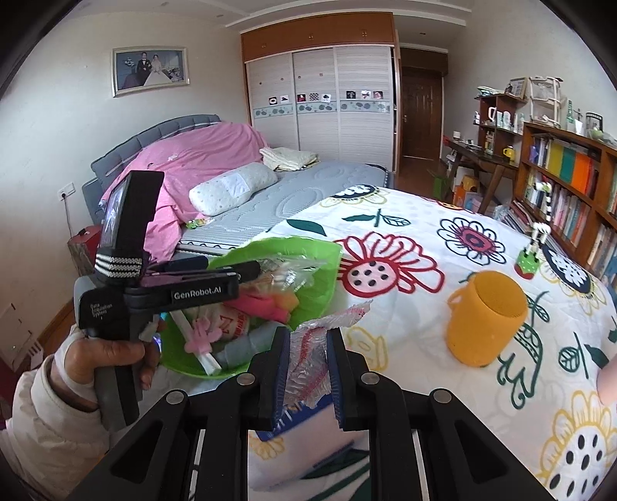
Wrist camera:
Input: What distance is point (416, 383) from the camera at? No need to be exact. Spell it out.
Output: Nineteen centimetres
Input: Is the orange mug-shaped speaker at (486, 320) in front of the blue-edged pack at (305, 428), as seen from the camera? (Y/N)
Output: N
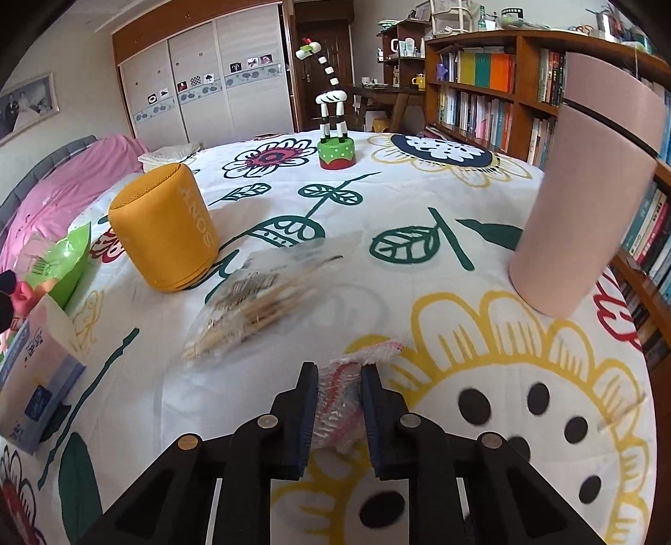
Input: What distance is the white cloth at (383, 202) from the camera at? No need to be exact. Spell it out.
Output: Twenty-four centimetres
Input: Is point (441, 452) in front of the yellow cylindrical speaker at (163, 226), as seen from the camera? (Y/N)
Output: Y
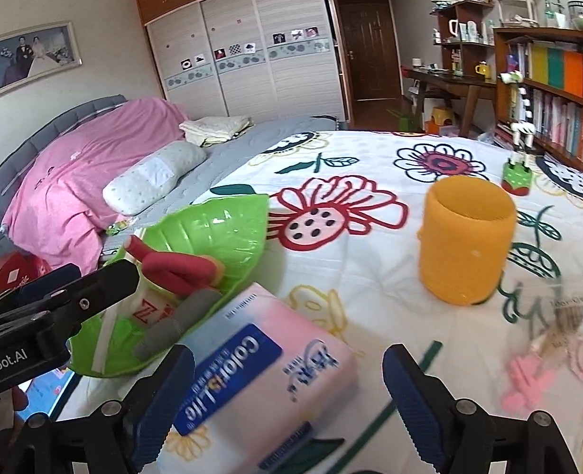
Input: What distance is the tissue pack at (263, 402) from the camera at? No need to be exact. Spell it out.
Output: Thirteen centimetres
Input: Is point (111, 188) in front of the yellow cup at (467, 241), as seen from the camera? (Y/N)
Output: N
